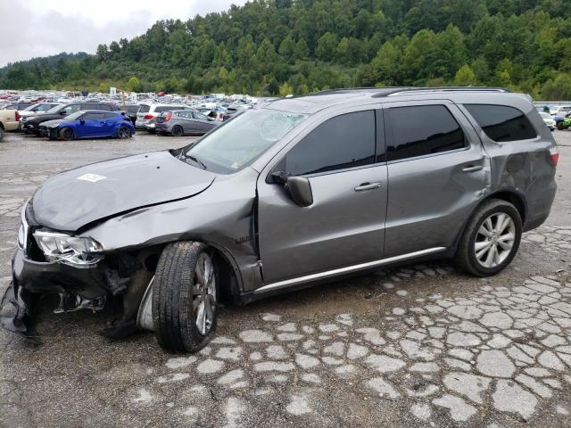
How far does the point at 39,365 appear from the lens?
303 cm

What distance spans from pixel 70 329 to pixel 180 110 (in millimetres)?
21345

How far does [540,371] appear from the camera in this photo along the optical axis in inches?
120

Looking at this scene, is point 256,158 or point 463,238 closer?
point 256,158

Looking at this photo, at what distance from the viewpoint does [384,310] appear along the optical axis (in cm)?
387

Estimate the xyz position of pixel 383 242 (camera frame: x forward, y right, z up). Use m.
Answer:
(3.90, 0.76, -0.23)

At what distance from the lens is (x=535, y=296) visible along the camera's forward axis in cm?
420

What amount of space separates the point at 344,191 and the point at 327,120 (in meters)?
0.55

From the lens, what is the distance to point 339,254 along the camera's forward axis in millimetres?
3721

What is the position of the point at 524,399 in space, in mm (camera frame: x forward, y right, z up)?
(2787, 1328, -1030)

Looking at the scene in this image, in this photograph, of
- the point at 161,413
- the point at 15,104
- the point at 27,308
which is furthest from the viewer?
the point at 15,104

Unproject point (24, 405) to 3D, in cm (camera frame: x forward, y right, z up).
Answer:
(265, -138, -101)

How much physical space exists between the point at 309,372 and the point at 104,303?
1361 millimetres

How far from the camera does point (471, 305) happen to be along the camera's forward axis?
3992mm

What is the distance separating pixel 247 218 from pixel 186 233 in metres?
0.44

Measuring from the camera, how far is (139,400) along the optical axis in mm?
2709

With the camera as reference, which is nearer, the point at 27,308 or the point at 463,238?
the point at 27,308

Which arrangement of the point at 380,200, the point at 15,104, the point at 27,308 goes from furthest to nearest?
the point at 15,104
the point at 380,200
the point at 27,308

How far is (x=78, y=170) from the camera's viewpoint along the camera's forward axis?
3.88 metres

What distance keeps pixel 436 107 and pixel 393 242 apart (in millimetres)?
1223

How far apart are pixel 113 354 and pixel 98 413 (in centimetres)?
59

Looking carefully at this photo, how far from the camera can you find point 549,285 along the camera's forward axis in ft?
14.6
